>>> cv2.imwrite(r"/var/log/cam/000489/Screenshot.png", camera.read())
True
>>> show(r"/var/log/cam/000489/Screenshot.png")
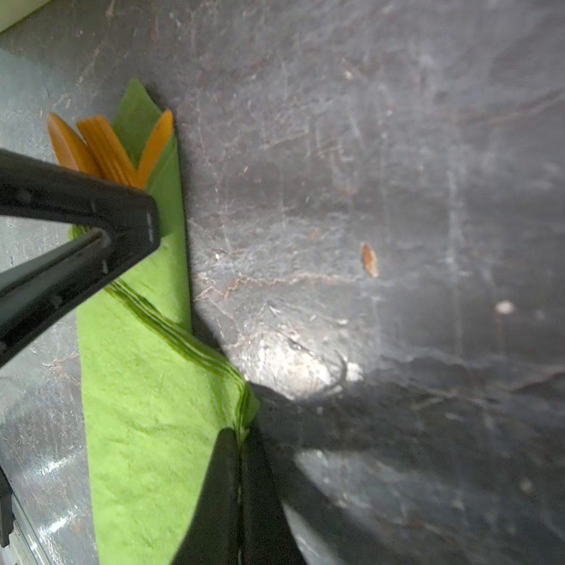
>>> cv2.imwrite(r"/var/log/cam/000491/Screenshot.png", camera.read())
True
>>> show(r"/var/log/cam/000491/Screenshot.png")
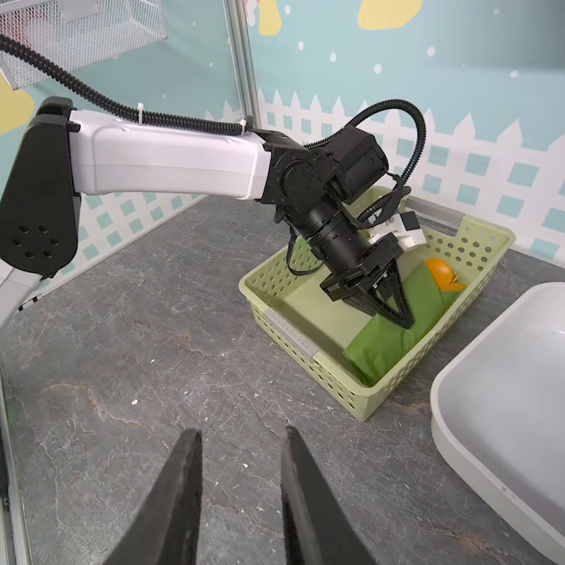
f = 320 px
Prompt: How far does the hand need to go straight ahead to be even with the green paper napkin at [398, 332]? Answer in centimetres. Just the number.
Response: 25.4

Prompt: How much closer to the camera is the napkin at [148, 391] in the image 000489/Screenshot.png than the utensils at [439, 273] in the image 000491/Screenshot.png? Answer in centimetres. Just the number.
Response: 32.2

